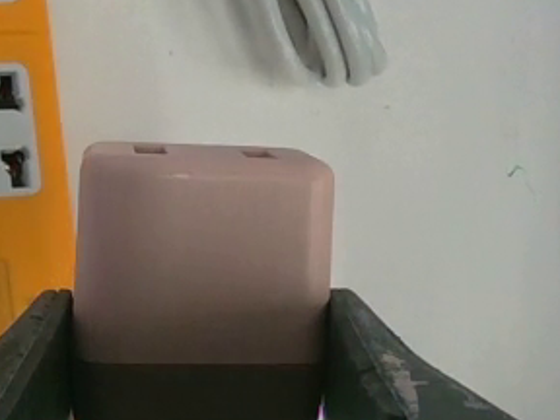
Measured from the camera, the surface at [104, 129] is twenty-five centimetres away.
Between the surface at [500, 298] and the surface at [43, 69], the greater distance from the camera belongs to the surface at [500, 298].
A string stretched from the surface at [104, 129] to the surface at [479, 298] would measure seventeen centimetres.
